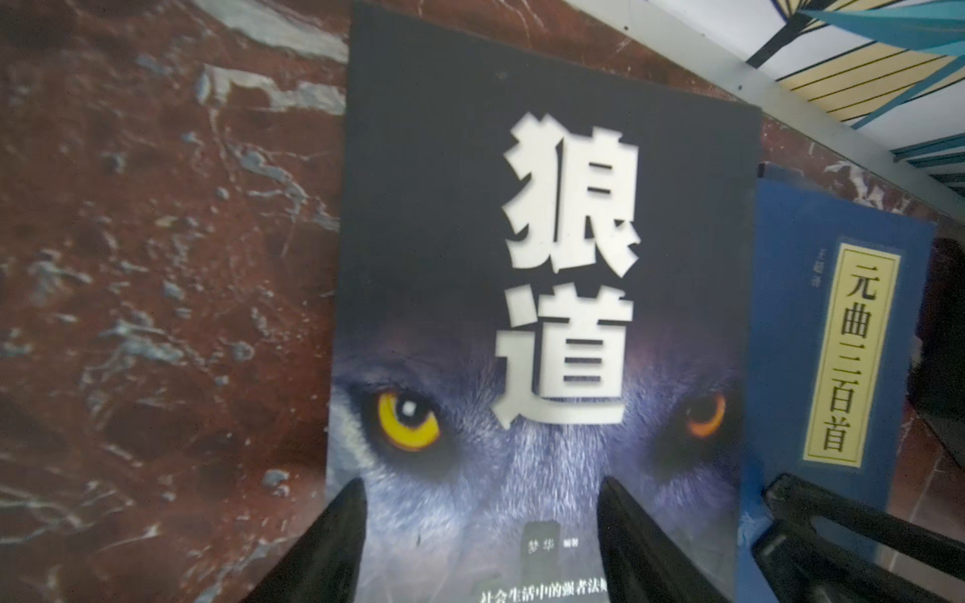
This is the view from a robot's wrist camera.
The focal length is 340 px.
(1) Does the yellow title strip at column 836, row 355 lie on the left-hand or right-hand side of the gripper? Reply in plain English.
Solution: Right for the yellow title strip at column 836, row 355.
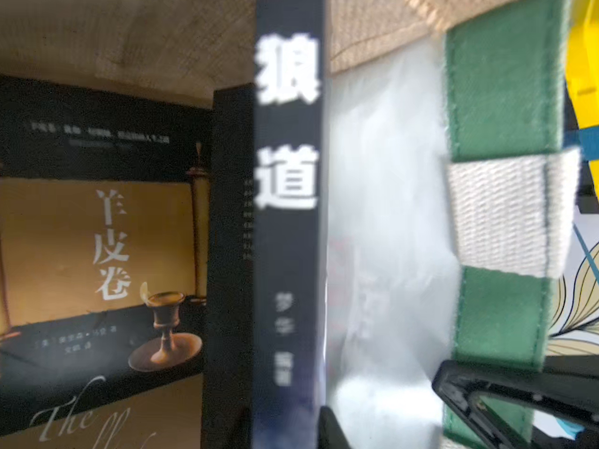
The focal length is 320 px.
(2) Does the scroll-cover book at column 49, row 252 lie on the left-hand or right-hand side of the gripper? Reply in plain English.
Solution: Left for the scroll-cover book at column 49, row 252.
